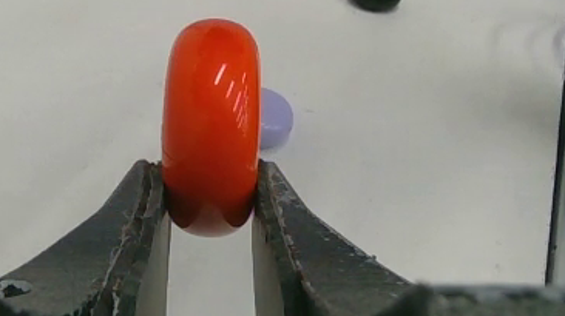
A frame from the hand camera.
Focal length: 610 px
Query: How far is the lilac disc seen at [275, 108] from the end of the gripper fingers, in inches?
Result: 10.1 inches
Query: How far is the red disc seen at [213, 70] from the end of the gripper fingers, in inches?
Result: 1.4 inches
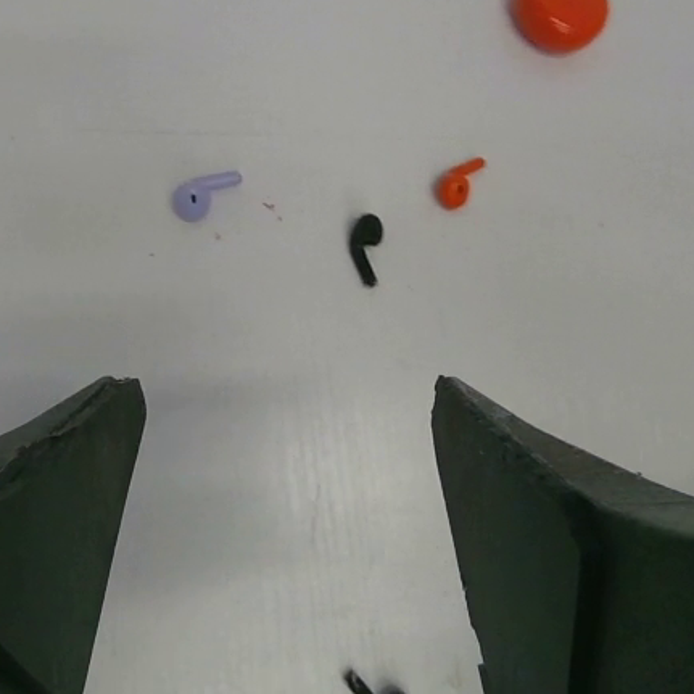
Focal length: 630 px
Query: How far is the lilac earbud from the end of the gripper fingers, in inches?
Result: 5.7 inches
